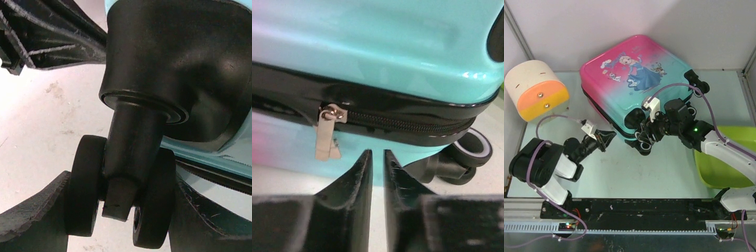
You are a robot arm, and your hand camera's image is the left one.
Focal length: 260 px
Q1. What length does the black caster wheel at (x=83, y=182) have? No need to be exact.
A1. ~5 centimeters.

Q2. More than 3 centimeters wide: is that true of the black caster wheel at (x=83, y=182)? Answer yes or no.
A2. No.

